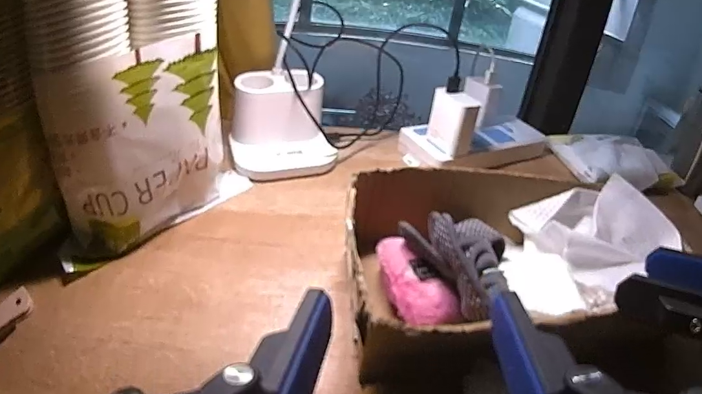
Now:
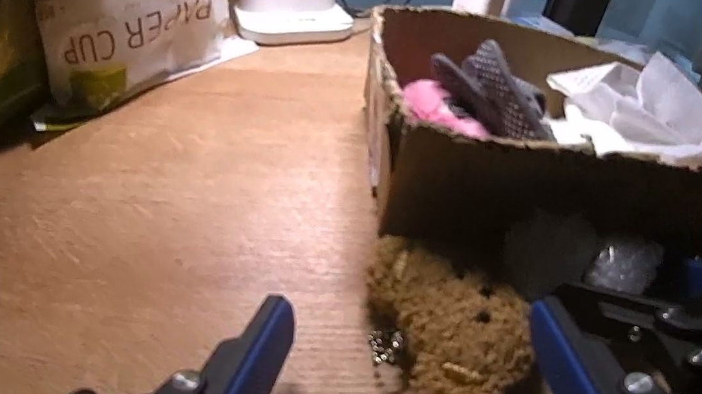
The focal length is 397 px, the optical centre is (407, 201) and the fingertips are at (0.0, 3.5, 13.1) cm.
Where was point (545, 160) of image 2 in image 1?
[483, 337]
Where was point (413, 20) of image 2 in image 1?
[383, 181]
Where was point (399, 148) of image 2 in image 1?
[366, 334]
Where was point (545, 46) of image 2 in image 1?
[506, 185]
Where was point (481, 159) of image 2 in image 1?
[431, 340]
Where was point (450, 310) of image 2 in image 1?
out of view
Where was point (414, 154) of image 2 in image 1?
[377, 339]
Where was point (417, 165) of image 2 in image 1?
[382, 345]
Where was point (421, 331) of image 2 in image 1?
out of view
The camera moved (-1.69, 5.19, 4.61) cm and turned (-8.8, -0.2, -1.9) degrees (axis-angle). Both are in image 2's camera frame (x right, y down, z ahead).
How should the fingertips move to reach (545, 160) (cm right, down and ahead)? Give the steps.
Same point in image 1: (483, 337)
Lens distortion: too large to triangulate
Depth by eye ≈ 14.0 cm
Right of the camera ≈ 5.1 cm
Down from the camera ≈ -1.5 cm
From the fingertips = (right, down, depth) − fingertips = (5.1, -1.5, 14.0) − (0.0, 3.5, 13.1) = (5.1, -5.0, 0.9) cm
Is that point where the fingertips would close? no
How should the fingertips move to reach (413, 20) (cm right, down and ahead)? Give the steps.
Same point in image 1: (383, 181)
Lens distortion: too large to triangulate
Depth by eye ≈ 22.1 cm
Right of the camera ≈ 0.3 cm
Down from the camera ≈ -10.9 cm
From the fingertips = (right, down, depth) − fingertips = (0.3, -10.9, 22.1) − (0.0, 3.5, 13.1) = (0.3, -14.4, 9.0) cm
Is that point where the fingertips would close? no
